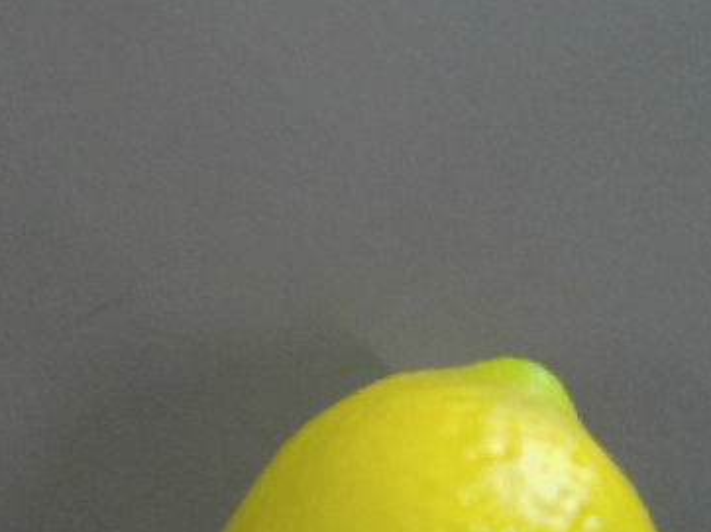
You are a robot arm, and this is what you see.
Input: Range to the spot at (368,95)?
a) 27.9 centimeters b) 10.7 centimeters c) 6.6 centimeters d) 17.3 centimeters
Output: d
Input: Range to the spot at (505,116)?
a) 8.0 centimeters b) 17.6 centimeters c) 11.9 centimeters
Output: b
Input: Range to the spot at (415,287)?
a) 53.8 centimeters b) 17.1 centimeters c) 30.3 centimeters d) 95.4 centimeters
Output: b
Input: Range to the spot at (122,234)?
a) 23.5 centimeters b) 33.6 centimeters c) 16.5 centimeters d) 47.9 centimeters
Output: c
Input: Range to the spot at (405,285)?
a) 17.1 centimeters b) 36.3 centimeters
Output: a
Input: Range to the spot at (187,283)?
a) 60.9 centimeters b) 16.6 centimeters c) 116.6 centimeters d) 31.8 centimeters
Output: b
